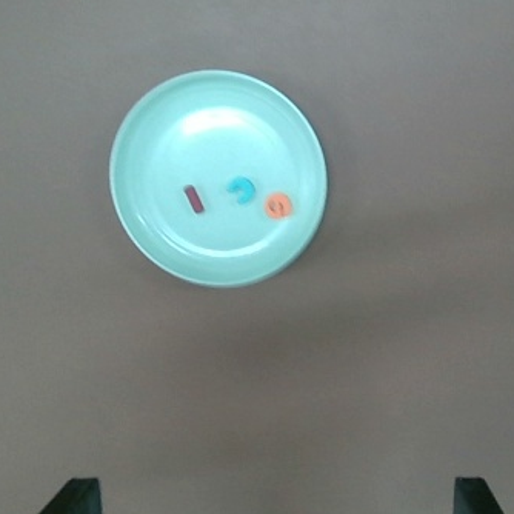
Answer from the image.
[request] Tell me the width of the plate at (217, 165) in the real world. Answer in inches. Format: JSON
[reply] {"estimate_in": 8}
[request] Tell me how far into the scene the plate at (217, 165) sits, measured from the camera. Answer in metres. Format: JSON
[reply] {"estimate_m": 0.56}
